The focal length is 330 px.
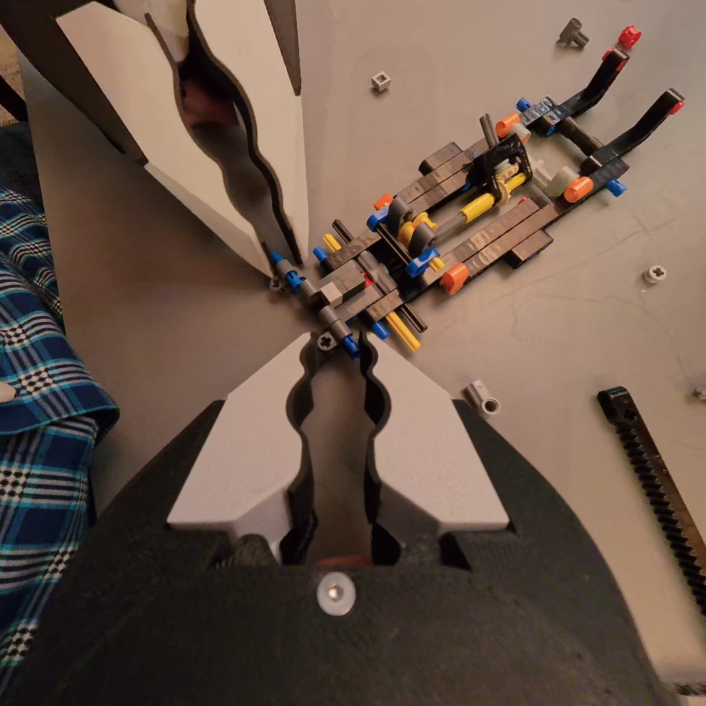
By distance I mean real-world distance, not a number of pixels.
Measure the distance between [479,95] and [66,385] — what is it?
9.67 inches

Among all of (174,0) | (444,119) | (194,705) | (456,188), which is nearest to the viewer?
(194,705)

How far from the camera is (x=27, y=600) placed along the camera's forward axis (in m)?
0.096

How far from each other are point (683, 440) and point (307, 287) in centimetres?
17.1

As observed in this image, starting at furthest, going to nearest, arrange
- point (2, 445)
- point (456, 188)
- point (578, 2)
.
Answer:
point (578, 2)
point (456, 188)
point (2, 445)

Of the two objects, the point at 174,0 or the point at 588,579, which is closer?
the point at 588,579

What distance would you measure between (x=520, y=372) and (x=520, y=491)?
0.093 meters

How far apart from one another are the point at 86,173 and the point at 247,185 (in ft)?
0.317

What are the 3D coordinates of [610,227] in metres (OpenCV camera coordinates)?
(0.126, -0.061, 0.170)

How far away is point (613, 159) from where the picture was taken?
0.171m

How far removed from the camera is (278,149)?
5.34 inches

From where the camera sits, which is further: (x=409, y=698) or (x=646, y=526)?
(x=646, y=526)

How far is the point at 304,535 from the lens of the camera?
132mm

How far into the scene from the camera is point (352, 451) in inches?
5.62

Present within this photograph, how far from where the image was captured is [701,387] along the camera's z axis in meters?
0.147

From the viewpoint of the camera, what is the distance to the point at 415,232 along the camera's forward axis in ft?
0.449

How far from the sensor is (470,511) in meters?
0.065

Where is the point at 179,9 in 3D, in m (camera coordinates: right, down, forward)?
(-0.063, -0.124, 0.122)

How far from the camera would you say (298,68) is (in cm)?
12.9

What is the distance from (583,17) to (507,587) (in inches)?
11.97

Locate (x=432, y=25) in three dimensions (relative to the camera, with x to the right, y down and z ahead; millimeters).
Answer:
(47, -199, 212)

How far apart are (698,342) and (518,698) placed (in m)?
0.181

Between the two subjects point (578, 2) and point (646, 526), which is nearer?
point (646, 526)
